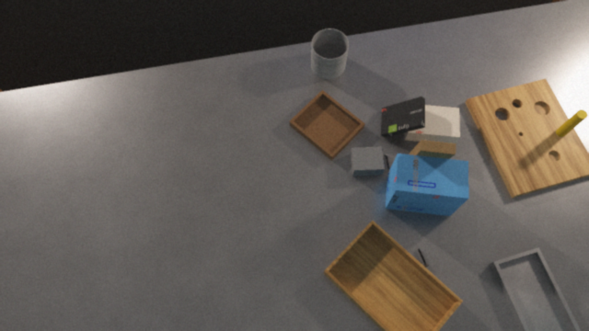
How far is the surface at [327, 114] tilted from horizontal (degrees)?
0
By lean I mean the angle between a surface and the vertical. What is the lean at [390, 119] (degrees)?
49
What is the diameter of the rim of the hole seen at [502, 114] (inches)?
1.0
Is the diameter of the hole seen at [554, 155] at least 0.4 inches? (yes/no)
yes
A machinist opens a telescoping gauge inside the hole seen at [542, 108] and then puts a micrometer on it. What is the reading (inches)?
1.1
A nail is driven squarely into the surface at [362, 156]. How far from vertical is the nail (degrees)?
0
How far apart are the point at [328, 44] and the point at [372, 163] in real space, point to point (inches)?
9.9
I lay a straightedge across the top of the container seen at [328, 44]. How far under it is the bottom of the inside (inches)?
2.4
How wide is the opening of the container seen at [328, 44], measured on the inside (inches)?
2.5
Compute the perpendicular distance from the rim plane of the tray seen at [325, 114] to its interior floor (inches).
0.4
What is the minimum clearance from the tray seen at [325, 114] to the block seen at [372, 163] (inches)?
0.6
